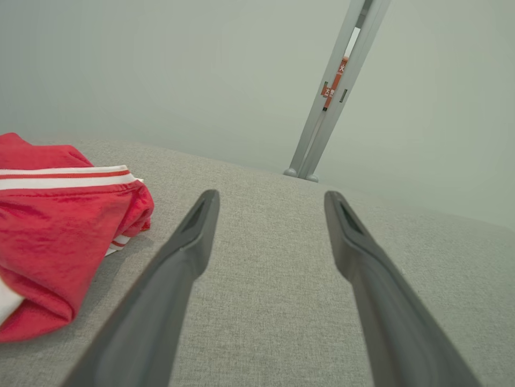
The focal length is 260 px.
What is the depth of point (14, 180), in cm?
15.8
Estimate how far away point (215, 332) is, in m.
0.202
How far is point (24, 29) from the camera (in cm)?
56.9
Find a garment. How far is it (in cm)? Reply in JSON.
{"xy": [23, 224], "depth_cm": 14.9}
